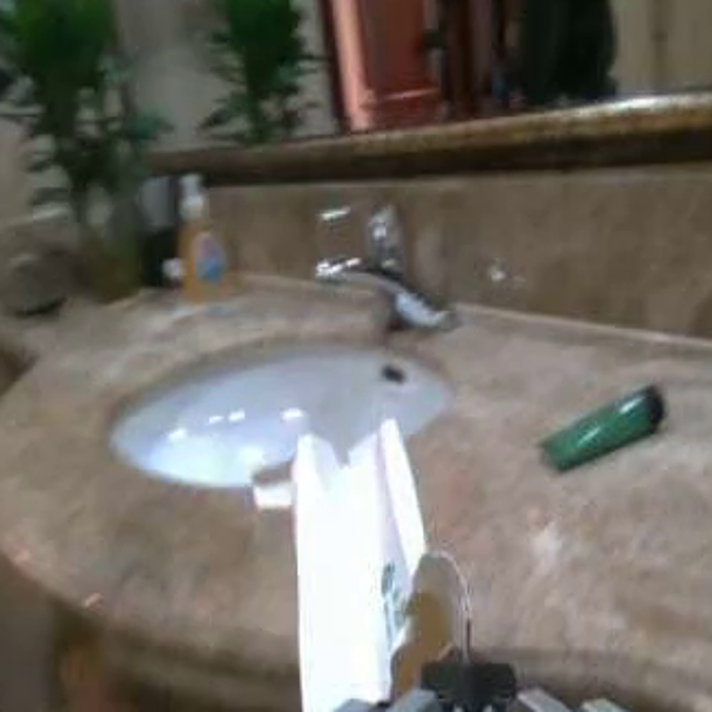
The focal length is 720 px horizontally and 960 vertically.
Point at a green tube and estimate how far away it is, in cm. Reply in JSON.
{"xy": [633, 417], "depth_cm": 55.6}
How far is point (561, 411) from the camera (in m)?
0.63
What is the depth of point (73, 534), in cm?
58.0
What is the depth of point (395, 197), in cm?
100.1
